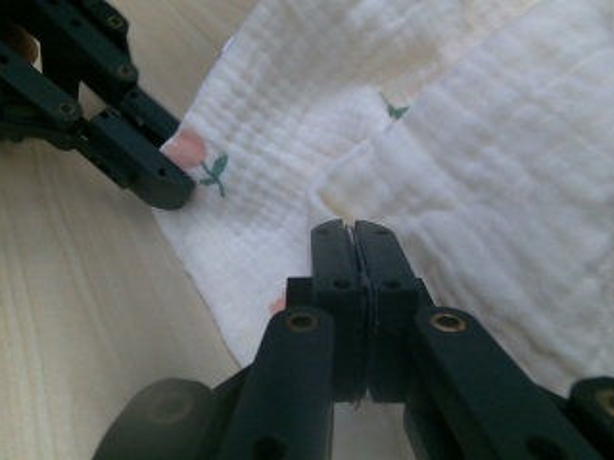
What's the distance from my viewpoint to pixel (373, 361)?
a. 21 mm
b. 40 mm
c. 78 mm
c

What's the distance from my viewpoint to pixel (327, 232)?
a. 61 mm
b. 100 mm
b

What's the distance from my viewpoint to pixel (35, 367)?
a. 245 mm
b. 93 mm
c. 57 mm
d. 151 mm
d

What's the distance from my viewpoint to pixel (275, 60)?
a. 153 mm
b. 76 mm
a

